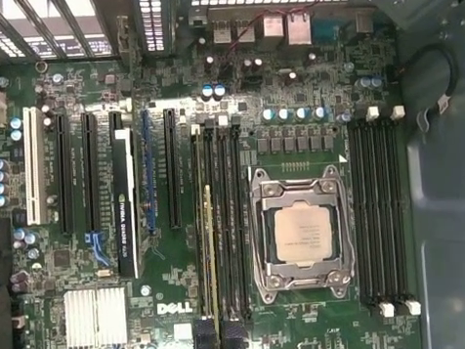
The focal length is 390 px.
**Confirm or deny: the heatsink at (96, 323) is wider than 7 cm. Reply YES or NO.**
NO

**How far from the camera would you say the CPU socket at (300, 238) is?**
29.2 cm

